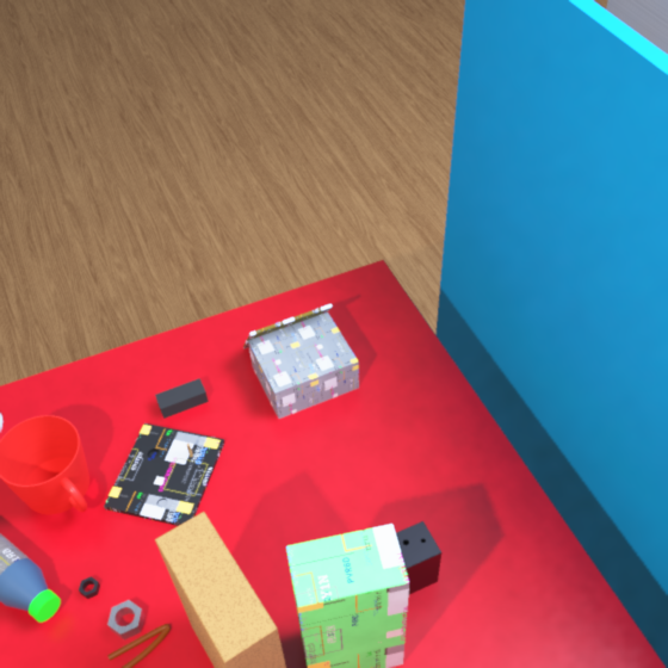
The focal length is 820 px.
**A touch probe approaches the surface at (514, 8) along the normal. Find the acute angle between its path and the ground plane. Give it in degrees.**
0

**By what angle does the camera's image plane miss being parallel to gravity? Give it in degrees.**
49

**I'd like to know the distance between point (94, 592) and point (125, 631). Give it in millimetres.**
64

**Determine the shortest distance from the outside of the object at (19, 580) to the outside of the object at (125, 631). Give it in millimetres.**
56

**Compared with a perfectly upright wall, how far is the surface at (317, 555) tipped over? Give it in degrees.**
90

